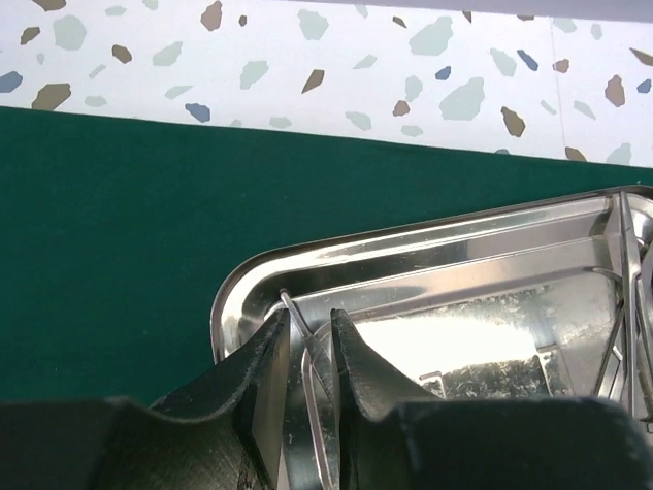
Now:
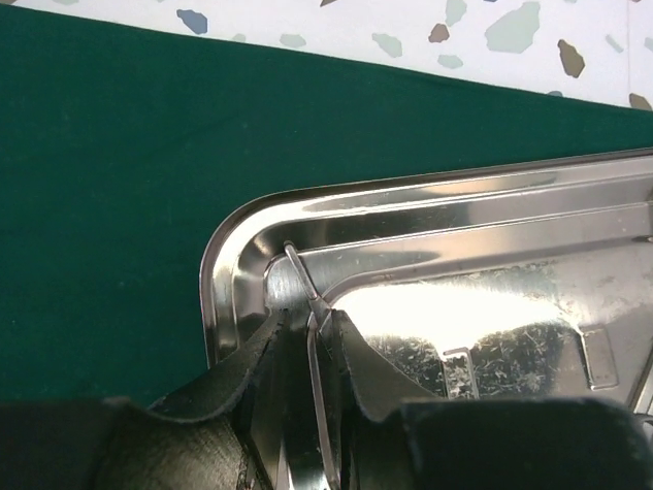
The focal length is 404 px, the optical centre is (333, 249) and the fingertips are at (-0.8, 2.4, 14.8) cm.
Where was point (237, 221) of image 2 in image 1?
[241, 274]
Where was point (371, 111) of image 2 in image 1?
[348, 177]
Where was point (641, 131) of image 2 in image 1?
[577, 178]
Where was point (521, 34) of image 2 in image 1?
[470, 104]
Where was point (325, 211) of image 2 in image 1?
[314, 262]
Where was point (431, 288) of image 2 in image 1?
[406, 322]
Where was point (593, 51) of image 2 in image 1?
[531, 114]
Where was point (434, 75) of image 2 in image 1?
[399, 143]
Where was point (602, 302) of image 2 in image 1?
[555, 326]
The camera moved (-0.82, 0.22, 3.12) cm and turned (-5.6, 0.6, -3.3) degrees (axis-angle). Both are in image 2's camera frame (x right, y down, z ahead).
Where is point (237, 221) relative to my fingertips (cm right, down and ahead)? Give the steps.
In image 1: (241, 274)
Lens distortion: small
With the camera's turn undone = (241, 274) rotated by (5.6, -0.6, 3.3) degrees = (236, 229)
Shift in y = 229 − 221 = 8 px, too small to triangulate
Estimated depth ≈ 16.0 cm
Right of the camera = (x − centre x) × depth ÷ focal length = (237 − 333) × 16.0 ÷ 404 = -3.8 cm
Down from the camera = (y − centre y) × depth ÷ focal length = (221 − 249) × 16.0 ÷ 404 = -1.1 cm
From the fingertips = (right, down, depth) − fingertips = (-3.8, -1.1, 16.0) − (-0.8, 2.4, 14.8) = (-3.0, -3.5, 1.2) cm
If I closed now, would that point be between the fingertips? no
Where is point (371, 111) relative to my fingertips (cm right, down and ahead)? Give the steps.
In image 1: (348, 177)
Lens distortion: small
With the camera's turn undone = (348, 177) rotated by (5.6, -0.6, 3.3) degrees = (349, 136)
Shift in y = 136 − 111 = 25 px
Pixels from centre = 136 − 249 = -113 px
Depth = (focal length × move down − pixels from centre × move ahead) ÷ shift = (404 × 0.22 − (-113) × 3.12) ÷ 25 = (88.88 − (-352.56)) ÷ 25 = 441.44 ÷ 25 = 17.7 cm
Right of the camera = (x − centre x) × depth ÷ focal length = (371 − 333) × 17.7 ÷ 404 = 1.7 cm
Down from the camera = (y − centre y) × depth ÷ focal length = (111 − 249) × 17.7 ÷ 404 = -6.0 cm
From the fingertips = (right, down, depth) − fingertips = (1.7, -6.0, 17.7) − (-0.8, 2.4, 14.8) = (2.5, -8.4, 2.9) cm
If I closed now, would that point be between the fingertips? no
